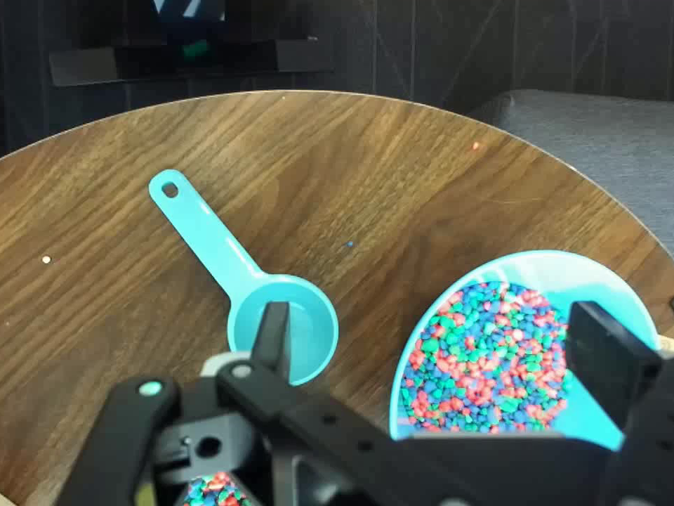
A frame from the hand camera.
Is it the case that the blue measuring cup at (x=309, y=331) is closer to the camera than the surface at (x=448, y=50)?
yes
